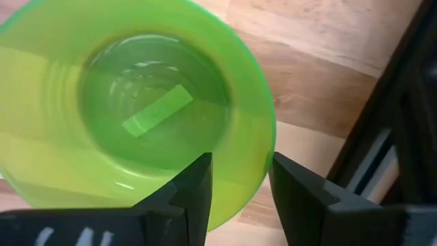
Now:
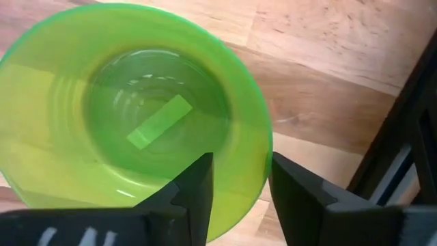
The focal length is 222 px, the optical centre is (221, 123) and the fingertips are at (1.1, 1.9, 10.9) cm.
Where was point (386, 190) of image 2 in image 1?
[365, 175]
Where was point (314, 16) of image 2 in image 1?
out of view
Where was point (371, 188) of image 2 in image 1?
[350, 174]
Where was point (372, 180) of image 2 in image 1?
[352, 164]
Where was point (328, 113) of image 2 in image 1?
[311, 94]
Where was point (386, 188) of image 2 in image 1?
[365, 174]
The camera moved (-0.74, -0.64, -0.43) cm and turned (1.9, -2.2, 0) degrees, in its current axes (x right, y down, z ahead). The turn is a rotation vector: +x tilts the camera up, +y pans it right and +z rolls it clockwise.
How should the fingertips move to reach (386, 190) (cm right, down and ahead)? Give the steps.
Match in image 1: (365, 175)
Lens distortion: small
Corrected for the turn = (365, 175) rotated by (-1.9, 2.2, 0) degrees = (379, 184)
Shift in x = 379 - 386 = -7 px, too small to triangulate
Depth by eye ≈ 13.7 cm
Right of the camera = (x - centre x) × depth / focal length = (386 - 221) × 13.7 / 222 = 10.2 cm
Down from the camera = (y - centre y) × depth / focal length = (190 - 123) × 13.7 / 222 = 4.1 cm
From the fingertips = (right, down, depth) - fingertips = (10.2, 4.1, 13.7) - (1.1, 1.9, 10.9) = (9.1, 2.2, 2.8) cm
Would closing now pinch that exact spot? no
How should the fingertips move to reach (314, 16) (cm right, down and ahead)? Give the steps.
Match in image 1: out of view, so can't triangulate
Depth by eye ≈ 12.0 cm
Right of the camera = (x - centre x) × depth / focal length = (314 - 221) × 12.0 / 222 = 5.0 cm
Down from the camera = (y - centre y) × depth / focal length = (16 - 123) × 12.0 / 222 = -5.8 cm
From the fingertips = (right, down, depth) - fingertips = (5.0, -5.8, 12.0) - (1.1, 1.9, 10.9) = (3.9, -7.7, 1.1) cm
Would closing now pinch that exact spot? no
